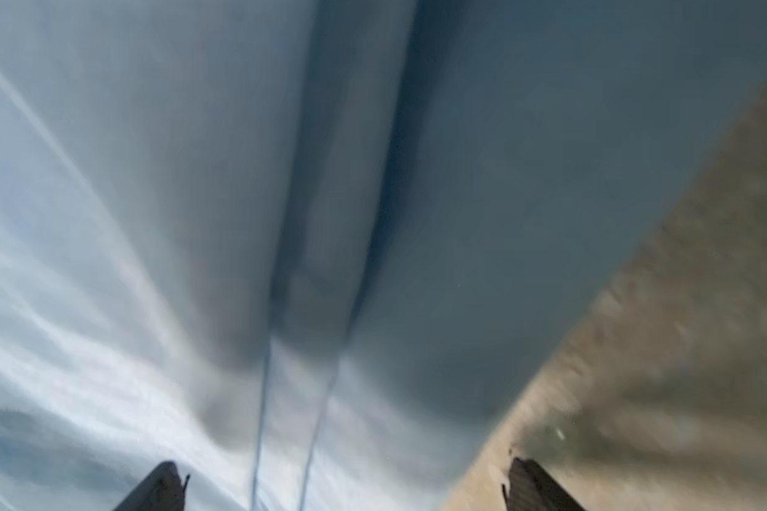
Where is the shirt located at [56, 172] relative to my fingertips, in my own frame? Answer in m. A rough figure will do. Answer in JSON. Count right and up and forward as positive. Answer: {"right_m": -0.05, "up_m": 0.06, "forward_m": 0.01}
